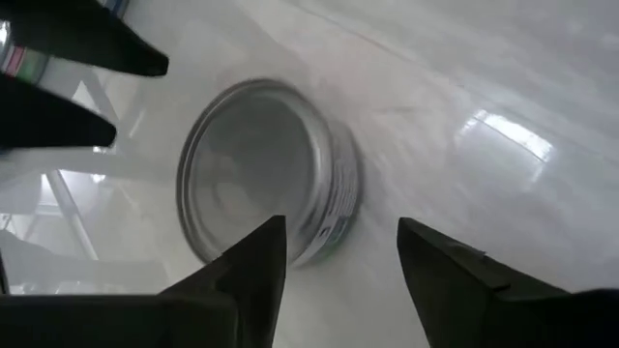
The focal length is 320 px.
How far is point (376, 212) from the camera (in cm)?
13.8
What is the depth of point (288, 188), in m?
0.13
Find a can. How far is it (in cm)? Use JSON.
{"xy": [267, 165], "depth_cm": 13.2}
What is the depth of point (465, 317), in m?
0.07
